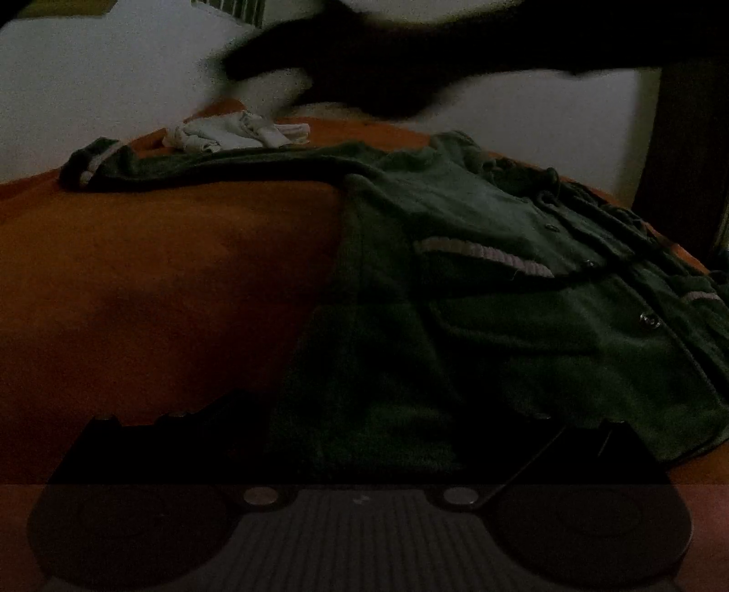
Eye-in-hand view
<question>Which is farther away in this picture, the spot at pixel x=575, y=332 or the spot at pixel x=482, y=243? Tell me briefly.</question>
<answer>The spot at pixel x=482, y=243.</answer>
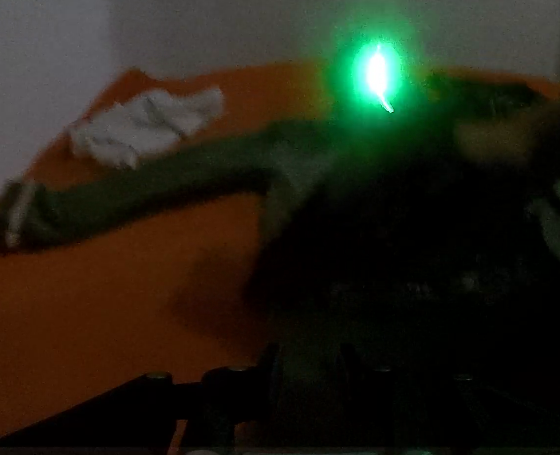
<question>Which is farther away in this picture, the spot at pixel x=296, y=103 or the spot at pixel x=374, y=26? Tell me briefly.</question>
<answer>The spot at pixel x=374, y=26.</answer>
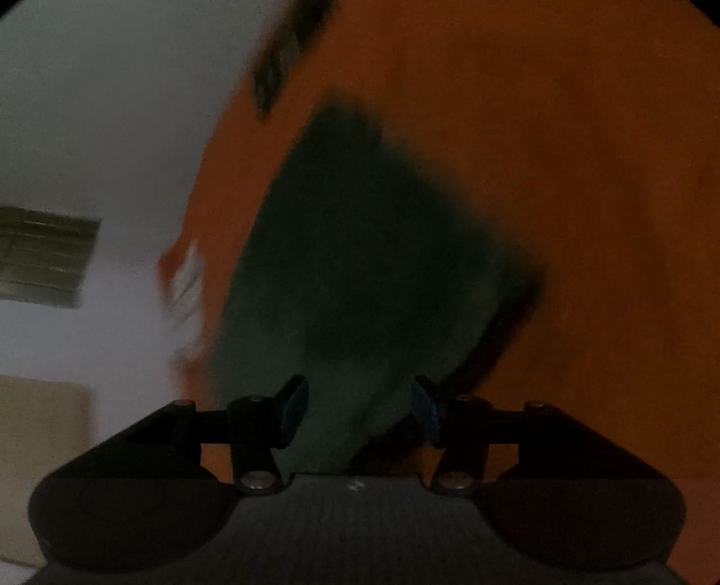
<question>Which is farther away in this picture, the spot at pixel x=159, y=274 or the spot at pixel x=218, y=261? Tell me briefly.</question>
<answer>The spot at pixel x=159, y=274.</answer>
